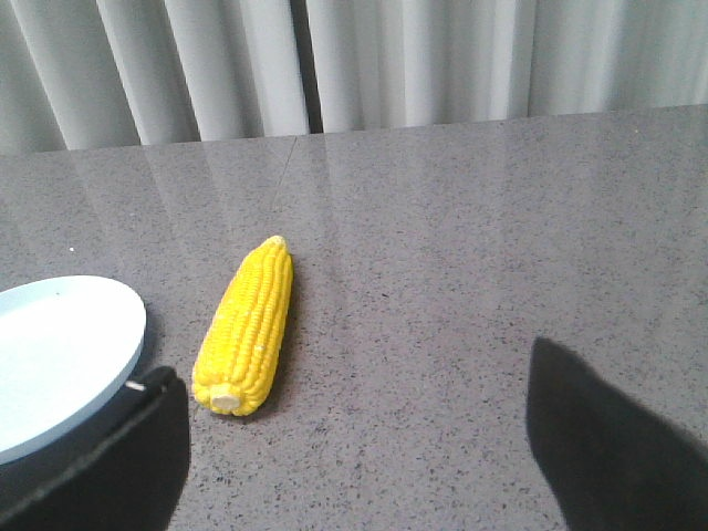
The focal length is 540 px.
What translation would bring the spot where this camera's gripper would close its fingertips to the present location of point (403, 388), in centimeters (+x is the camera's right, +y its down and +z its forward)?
(3.2, 5.8, 24.2)

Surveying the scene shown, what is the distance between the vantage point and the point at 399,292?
1.454 ft

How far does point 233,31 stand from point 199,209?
269 millimetres

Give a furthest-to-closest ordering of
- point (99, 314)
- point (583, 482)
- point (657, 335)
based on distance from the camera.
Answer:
point (99, 314) → point (657, 335) → point (583, 482)

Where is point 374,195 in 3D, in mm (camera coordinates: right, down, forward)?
(26, -62, 587)

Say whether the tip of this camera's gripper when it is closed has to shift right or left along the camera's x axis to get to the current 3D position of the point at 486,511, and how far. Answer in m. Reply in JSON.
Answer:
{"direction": "right", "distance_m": 0.067}

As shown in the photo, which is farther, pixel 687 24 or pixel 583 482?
pixel 687 24

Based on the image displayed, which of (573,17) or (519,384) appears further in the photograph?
(573,17)

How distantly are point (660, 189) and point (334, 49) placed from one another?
415 mm

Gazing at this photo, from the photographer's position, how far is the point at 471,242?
0.49 m

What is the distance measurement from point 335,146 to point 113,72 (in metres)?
0.33

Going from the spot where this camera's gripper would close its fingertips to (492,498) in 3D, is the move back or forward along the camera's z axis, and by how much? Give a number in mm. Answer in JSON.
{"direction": "forward", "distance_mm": 175}

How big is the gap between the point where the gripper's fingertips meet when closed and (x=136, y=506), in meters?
0.05

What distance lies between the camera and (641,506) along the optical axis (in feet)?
0.25

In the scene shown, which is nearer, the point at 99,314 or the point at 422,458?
the point at 422,458

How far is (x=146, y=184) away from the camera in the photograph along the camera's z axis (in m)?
0.66

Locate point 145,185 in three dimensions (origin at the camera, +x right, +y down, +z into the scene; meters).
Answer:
(-0.249, -0.082, 0.663)

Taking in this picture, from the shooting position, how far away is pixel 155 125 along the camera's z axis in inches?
30.19

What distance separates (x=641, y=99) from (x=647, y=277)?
402mm

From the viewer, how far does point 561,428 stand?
0.333 feet

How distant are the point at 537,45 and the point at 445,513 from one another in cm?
61.1

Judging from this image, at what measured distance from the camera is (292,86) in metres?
0.73

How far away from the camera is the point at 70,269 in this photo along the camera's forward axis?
1.703ft

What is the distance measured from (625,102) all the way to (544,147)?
186mm

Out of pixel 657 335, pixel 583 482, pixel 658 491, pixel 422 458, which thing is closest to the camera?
pixel 658 491

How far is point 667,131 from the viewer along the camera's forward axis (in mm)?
650

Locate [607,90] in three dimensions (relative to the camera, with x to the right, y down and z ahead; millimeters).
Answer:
(336, -213, 719)
